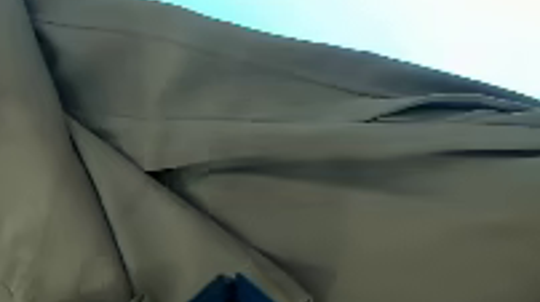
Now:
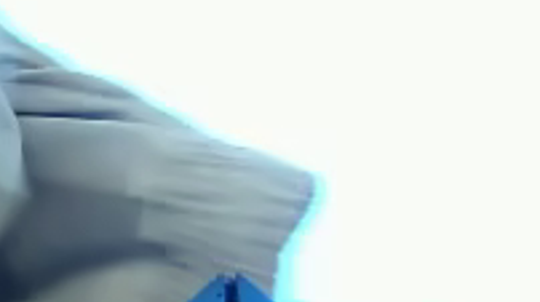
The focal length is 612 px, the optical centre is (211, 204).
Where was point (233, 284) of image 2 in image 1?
on the gripper
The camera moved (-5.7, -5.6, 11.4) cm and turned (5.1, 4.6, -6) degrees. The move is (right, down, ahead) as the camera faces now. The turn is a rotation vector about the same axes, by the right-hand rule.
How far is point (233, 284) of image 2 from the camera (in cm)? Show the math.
Match in image 1: it moves with the camera, so can't triangulate
Depth ≈ 15.7 cm
